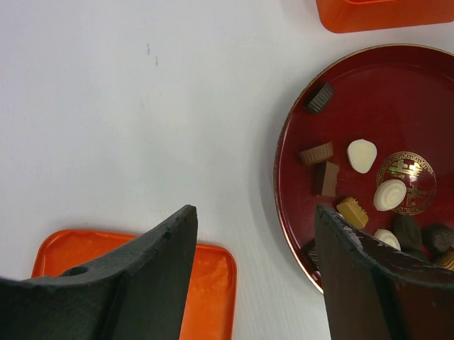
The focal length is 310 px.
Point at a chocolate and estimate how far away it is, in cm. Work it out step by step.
Position in the image: (405, 227)
Opposite edges: (394, 232), (421, 232)
Apparent span = 421 − 394 = 27 px
Actual span ≈ 2.8 cm
Depth = focal length × actual span ÷ apparent span = 310 × 2.8 ÷ 27 = 32.1 cm
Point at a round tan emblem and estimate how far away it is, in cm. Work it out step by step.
Position in the image: (405, 166)
Opposite edges: (391, 155), (425, 209)
Apparent span = √((425 − 391)² + (209 − 155)²) = 64 px
Actual span ≈ 6.9 cm
Depth = focal length × actual span ÷ apparent span = 310 × 6.9 ÷ 64 = 33.4 cm
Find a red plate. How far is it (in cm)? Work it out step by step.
Position in the image: (418, 103)
Opposite edges: (367, 49), (424, 225)
Apparent span = √((424 − 367)² + (225 − 49)²) = 185 px
Actual span ≈ 20.0 cm
Depth = focal length × actual span ÷ apparent span = 310 × 20.0 ÷ 185 = 33.5 cm
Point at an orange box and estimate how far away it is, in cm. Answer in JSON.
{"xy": [348, 15], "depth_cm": 32.6}
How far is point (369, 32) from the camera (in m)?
0.359
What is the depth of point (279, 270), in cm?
31.0
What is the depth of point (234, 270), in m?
0.302
